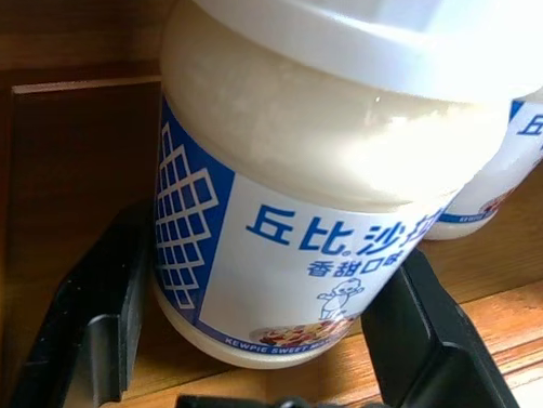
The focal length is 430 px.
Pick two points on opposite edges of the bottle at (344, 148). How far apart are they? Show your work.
True size ≈ 5.3 cm
Opposite edges: (160, 146), (495, 150)
Apparent size = sqrt((495 - 160)^2 + (150 - 146)^2) = 335 px
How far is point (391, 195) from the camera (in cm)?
6.0
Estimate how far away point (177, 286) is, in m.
0.088
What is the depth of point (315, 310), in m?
0.079
